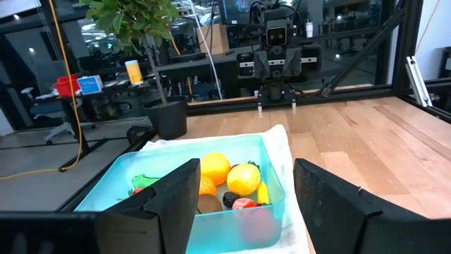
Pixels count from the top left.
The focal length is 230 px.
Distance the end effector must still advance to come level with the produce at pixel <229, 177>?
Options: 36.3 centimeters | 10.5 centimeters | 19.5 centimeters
19.5 centimeters
